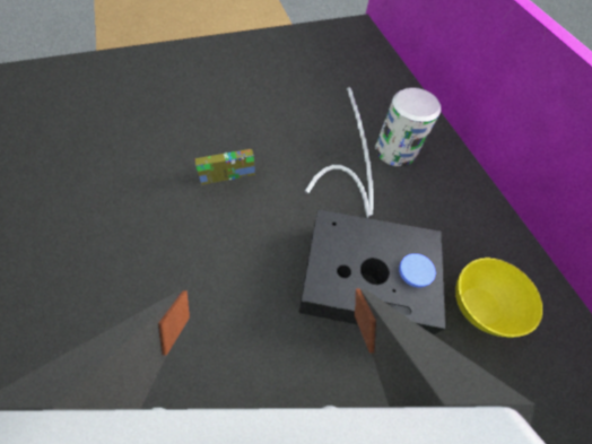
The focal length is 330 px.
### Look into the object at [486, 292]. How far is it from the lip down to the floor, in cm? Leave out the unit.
4.6

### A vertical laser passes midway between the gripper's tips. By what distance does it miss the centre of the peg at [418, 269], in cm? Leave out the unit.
22.0

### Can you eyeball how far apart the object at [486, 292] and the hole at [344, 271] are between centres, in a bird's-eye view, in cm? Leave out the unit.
20.0

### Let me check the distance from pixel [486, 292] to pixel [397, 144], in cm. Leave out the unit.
26.4

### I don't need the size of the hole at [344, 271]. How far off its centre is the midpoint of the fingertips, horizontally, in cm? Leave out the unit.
14.9

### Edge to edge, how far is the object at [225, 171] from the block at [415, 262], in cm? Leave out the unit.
14.3

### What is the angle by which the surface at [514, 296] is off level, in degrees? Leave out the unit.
57

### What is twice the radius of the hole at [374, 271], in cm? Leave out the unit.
3.8

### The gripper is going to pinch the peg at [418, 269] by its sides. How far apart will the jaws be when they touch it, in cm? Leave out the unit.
4.4

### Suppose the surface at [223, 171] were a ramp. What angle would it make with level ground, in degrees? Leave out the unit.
90

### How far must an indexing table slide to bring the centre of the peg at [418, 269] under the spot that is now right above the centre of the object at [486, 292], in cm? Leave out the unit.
10.8

